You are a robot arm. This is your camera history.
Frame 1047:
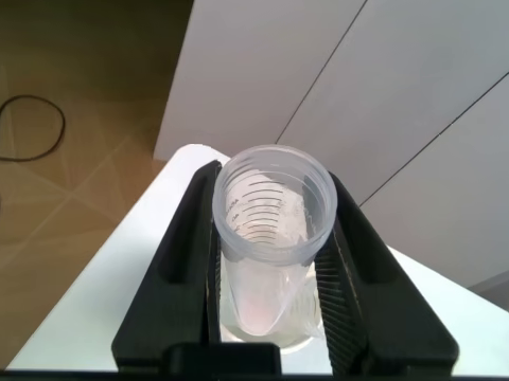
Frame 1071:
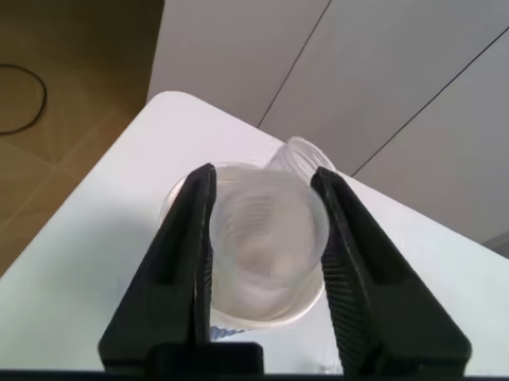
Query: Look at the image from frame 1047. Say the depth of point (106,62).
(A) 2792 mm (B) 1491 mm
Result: B
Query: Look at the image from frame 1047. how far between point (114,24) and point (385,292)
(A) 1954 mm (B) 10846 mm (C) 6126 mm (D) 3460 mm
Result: A
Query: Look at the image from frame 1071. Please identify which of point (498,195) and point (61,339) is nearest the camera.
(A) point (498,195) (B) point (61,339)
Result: B
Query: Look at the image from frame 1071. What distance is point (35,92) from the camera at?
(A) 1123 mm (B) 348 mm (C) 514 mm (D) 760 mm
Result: A
